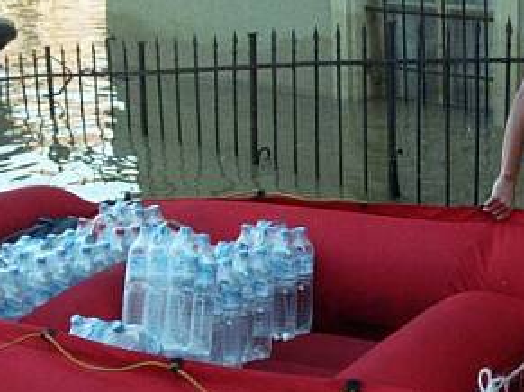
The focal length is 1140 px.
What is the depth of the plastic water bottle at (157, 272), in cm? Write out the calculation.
Endpoints: (162, 225), (155, 332)
Real size ≈ 36.8 cm
Apparent size = √((162 − 155)² + (332 − 225)²) = 107 px
Distance = focal length × real size / apparent size = 1140 × 36.8 / 107 = 392.1 cm
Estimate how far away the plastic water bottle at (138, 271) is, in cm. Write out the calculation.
Endpoints: (141, 229), (131, 325)
Real size ≈ 33.9 cm
Apparent size = √((141 − 131)² + (325 − 229)²) = 97 px
Distance = focal length × real size / apparent size = 1140 × 33.9 / 97 = 398.4 cm
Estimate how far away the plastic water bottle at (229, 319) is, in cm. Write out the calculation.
Endpoints: (233, 274), (229, 366)
Real size ≈ 31.5 cm
Apparent size = √((233 − 229)² + (366 − 274)²) = 92 px
Distance = focal length × real size / apparent size = 1140 × 31.5 / 92 = 390.3 cm
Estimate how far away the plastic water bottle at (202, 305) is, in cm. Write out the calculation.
Endpoints: (207, 248), (200, 361)
Real size ≈ 38.2 cm
Apparent size = √((207 − 200)² + (361 − 248)²) = 113 px
Distance = focal length × real size / apparent size = 1140 × 38.2 / 113 = 385.4 cm
